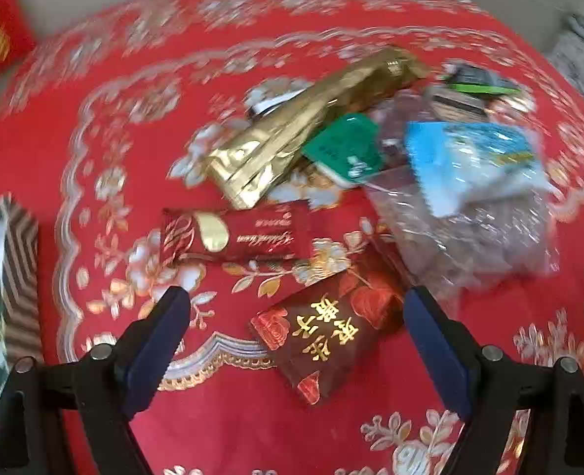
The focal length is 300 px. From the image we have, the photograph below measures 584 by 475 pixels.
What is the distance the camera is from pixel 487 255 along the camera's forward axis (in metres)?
0.13

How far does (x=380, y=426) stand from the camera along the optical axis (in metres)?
0.12

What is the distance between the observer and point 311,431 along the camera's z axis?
12.5 centimetres

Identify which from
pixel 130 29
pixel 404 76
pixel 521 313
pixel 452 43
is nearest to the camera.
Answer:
pixel 521 313

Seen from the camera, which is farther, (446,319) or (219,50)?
(219,50)

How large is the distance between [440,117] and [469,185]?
0.326ft

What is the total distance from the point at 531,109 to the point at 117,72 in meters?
0.45

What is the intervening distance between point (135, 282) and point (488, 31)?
52.1 centimetres

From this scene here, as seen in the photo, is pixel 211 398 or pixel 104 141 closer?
pixel 211 398

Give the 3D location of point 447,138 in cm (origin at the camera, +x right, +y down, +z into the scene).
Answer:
(7.0, -4.3, 11.7)

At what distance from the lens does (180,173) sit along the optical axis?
0.615 ft

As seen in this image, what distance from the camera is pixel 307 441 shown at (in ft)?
0.40

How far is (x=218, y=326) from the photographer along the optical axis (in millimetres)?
148

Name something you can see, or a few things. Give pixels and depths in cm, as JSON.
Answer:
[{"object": "red packet", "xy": [329, 341], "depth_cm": 12.7}, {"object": "tabletop", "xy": [53, 131], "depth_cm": 21.5}]

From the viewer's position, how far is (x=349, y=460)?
11.8 cm

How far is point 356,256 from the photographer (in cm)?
16.4

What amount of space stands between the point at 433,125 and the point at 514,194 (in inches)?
2.29

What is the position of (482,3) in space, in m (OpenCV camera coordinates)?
(0.535, -0.635, 0.525)
